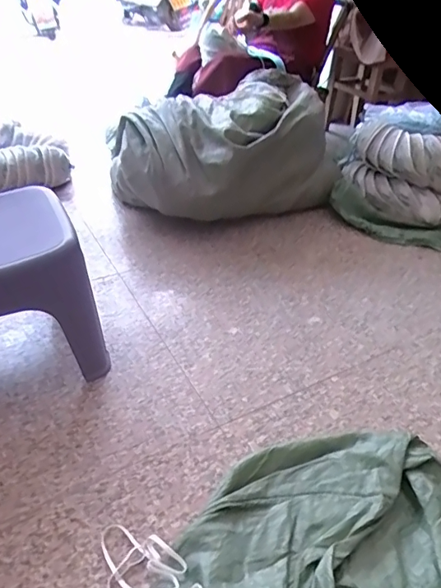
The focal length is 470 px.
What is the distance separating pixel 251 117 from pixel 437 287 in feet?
2.633

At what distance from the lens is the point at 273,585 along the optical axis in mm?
725

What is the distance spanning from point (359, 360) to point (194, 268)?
56.0 cm

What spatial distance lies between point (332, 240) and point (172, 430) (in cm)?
95.0

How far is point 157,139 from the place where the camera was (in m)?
1.574

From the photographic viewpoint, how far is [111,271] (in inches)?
53.71

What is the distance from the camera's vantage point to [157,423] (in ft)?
3.214

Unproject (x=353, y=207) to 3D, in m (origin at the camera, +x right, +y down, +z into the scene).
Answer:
(0.495, -0.323, 1.742)

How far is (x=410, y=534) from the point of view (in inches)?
32.71

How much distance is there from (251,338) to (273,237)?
51.5 centimetres

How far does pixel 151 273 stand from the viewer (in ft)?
4.617

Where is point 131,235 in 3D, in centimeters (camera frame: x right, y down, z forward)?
(-29.2, -19.0, 152.9)

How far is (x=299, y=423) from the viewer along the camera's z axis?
1012mm

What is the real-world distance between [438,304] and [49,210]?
1094 millimetres

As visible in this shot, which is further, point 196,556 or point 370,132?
point 370,132

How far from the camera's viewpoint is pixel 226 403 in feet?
3.393

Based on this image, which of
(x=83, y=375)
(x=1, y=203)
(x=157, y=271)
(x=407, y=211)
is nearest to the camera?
(x=1, y=203)

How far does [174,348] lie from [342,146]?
1717 millimetres

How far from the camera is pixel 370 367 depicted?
3.799ft

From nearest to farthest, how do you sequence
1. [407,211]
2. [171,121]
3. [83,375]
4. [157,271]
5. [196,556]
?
[196,556] → [83,375] → [157,271] → [171,121] → [407,211]

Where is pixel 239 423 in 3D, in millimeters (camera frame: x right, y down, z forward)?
(39, 276, 997)

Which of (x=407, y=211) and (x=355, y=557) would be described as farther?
(x=407, y=211)

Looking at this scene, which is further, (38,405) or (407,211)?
(407,211)
